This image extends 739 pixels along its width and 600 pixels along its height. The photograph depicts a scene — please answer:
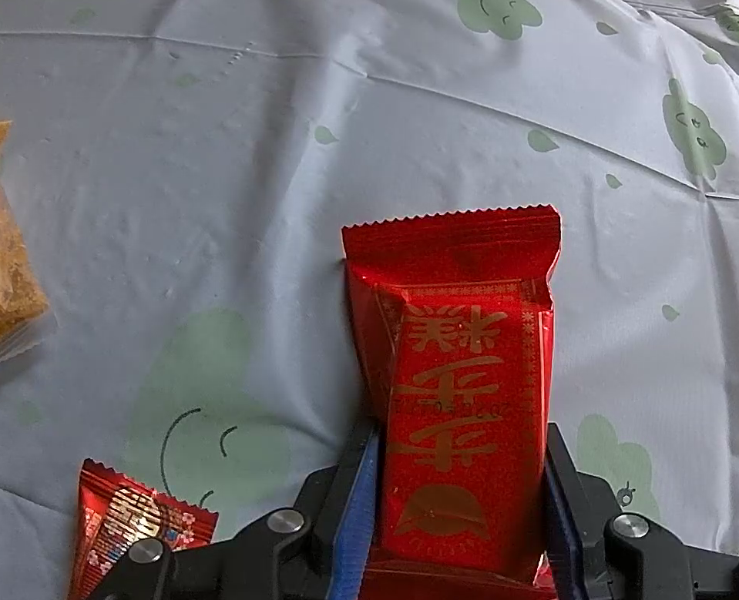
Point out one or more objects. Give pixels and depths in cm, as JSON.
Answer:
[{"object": "red foil packet", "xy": [460, 380], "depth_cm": 10.8}, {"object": "small red packet", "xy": [129, 530], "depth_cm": 9.4}]

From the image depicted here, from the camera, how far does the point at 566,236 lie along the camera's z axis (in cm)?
15.8

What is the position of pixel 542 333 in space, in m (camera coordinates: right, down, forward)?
(0.041, 0.008, 0.109)

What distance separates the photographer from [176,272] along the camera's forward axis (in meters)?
0.130

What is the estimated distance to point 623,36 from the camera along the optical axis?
21.5cm

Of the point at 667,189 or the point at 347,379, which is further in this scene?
the point at 667,189

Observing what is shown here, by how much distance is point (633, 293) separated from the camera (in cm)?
15.5

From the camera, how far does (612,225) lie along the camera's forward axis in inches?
6.45

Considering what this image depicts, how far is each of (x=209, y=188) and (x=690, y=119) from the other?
0.238m

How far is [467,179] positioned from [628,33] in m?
0.174

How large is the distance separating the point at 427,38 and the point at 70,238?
0.523 feet

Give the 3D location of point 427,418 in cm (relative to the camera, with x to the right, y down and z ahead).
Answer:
(1.3, 2.7, 10.7)

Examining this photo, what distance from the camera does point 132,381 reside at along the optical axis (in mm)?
117

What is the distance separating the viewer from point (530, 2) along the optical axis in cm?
20.9

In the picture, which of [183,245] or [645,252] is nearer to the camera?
[183,245]

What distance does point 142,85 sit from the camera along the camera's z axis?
15.0 centimetres

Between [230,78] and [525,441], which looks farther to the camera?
[230,78]

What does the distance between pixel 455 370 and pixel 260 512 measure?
6.2 cm
